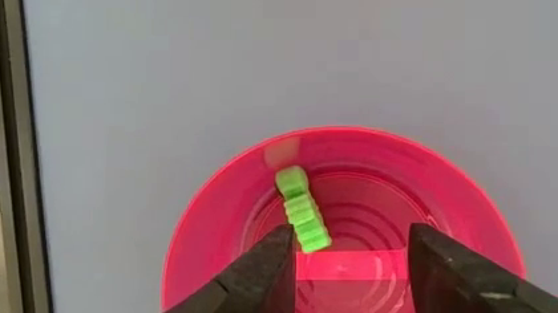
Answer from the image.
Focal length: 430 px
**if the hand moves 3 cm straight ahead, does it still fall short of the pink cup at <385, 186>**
yes

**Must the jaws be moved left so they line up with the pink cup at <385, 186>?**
no

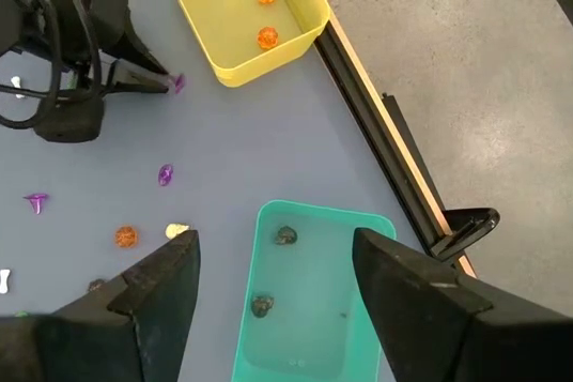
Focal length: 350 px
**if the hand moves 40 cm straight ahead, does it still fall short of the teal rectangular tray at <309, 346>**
no

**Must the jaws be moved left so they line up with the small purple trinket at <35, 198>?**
yes

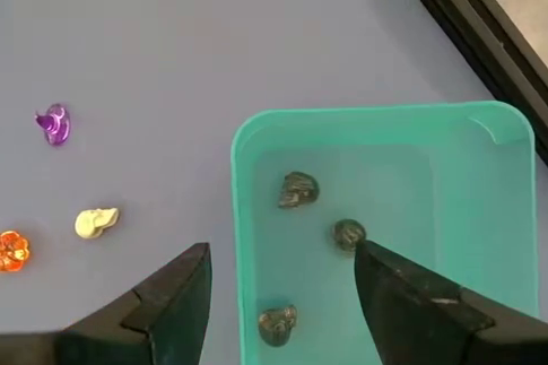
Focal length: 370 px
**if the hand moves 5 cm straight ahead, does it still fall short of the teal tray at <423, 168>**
yes

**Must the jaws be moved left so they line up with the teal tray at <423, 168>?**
no

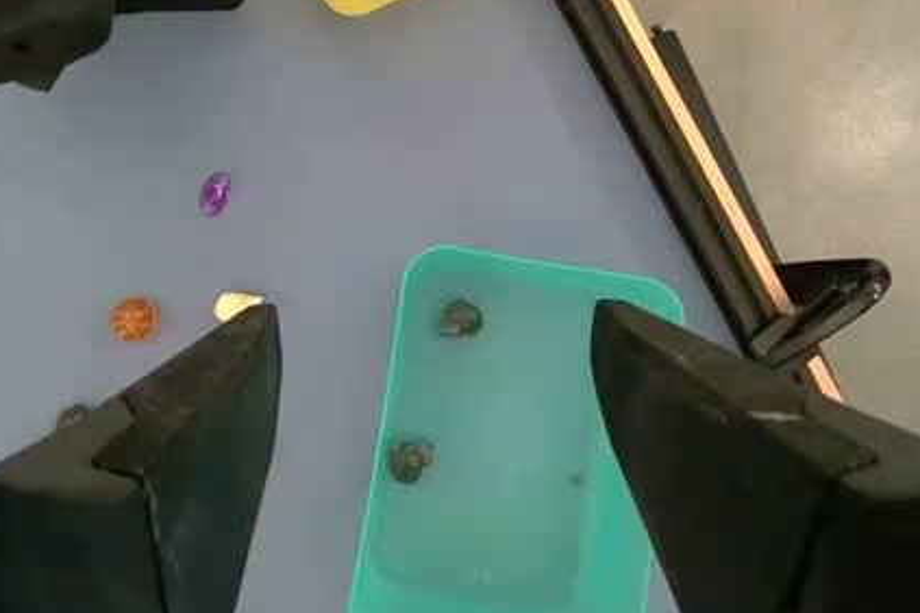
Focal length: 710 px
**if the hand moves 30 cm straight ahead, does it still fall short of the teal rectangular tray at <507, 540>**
no

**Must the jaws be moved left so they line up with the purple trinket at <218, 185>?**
yes

